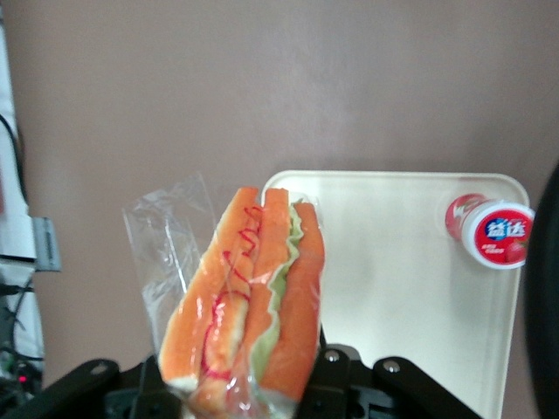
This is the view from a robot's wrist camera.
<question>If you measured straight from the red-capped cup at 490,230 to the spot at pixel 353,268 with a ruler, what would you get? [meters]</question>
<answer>That's roughly 0.145 meters.</answer>
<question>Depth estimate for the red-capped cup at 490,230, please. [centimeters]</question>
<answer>I'd estimate 27.2 centimeters.</answer>
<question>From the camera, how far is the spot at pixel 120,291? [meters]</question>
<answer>Depth: 0.449 meters.</answer>
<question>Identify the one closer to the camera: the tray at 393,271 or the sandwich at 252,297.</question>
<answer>Closer: the sandwich</answer>
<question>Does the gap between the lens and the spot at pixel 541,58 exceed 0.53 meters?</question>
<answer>nope</answer>
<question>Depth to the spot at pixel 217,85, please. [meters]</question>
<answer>That's 0.374 meters.</answer>
